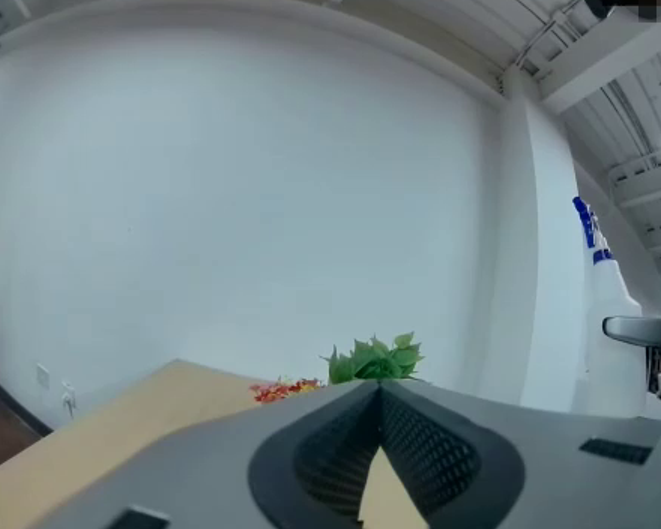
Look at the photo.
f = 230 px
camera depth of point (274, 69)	112.8 cm
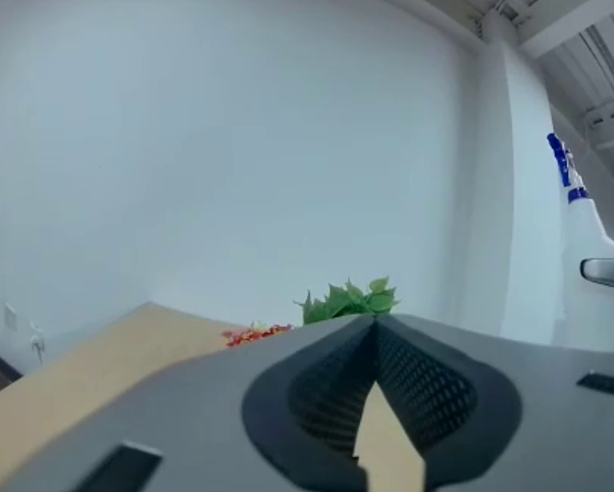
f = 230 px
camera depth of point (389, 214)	105.9 cm
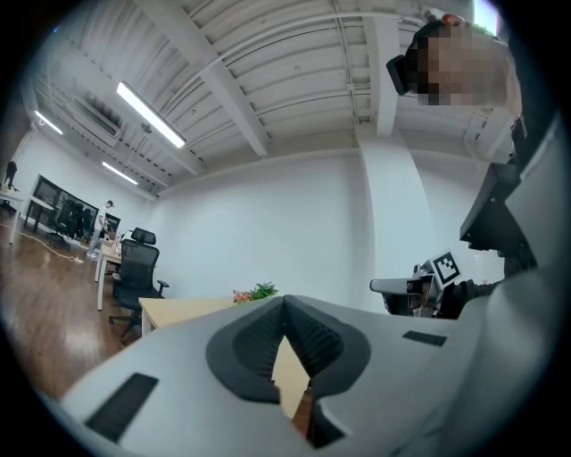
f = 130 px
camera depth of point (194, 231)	247.7 cm
